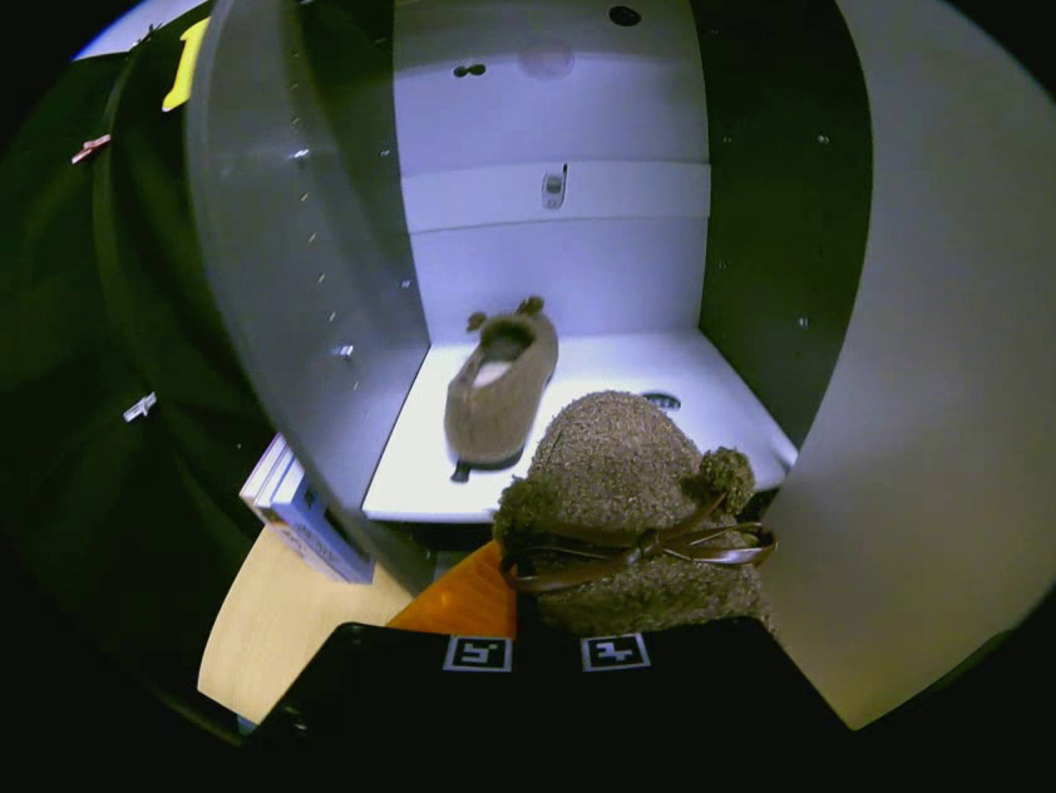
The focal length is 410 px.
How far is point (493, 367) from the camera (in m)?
0.330
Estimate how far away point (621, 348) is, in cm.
47.3
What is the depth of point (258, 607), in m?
0.380
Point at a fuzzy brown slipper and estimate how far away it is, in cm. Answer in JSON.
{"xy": [494, 393], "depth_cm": 28.2}
